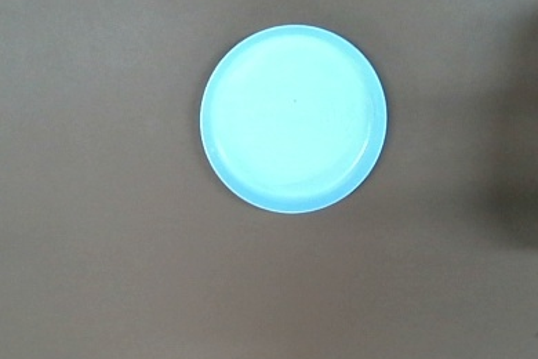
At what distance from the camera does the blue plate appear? 54.4 cm
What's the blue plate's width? 18.7 cm
